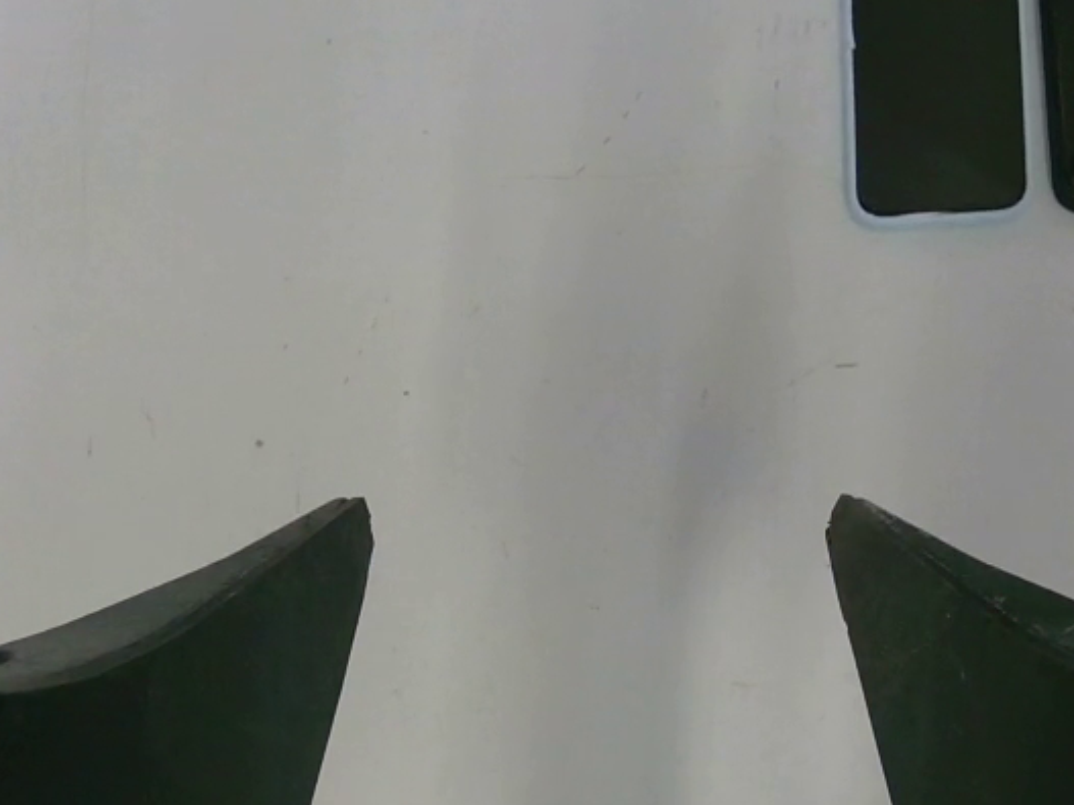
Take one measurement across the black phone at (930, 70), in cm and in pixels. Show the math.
Real size ≈ 7.0 cm
Opposite edges: (852, 73), (1019, 67)
Size in pixels = sqrt((1019 - 852)^2 + (73 - 67)^2) = 167 px
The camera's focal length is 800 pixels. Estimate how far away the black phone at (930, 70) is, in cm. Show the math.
Depth = focal length * real size / size in pixels = 800 * 7.0 / 167 = 33.5 cm
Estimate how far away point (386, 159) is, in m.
0.411
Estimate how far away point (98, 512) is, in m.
0.425
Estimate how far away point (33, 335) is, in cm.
44.5
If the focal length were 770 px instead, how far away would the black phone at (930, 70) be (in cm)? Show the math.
Depth = focal length * real size / size in pixels = 770 * 7.0 / 167 = 32.3 cm
